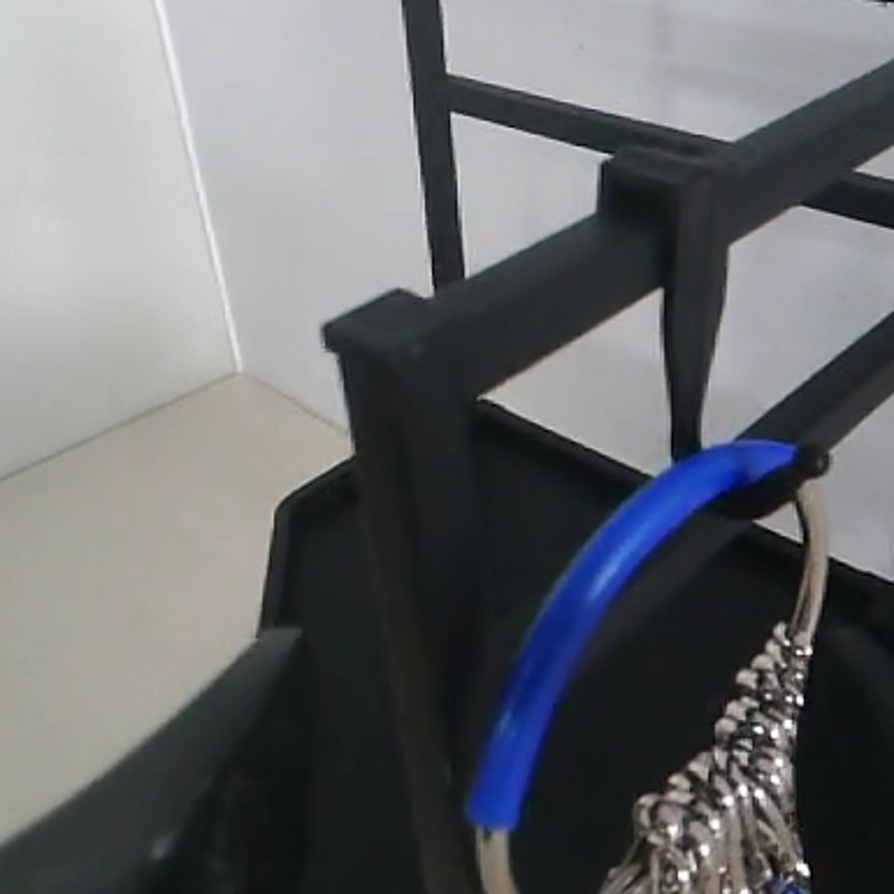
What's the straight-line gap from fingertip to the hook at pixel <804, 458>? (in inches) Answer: about 3in
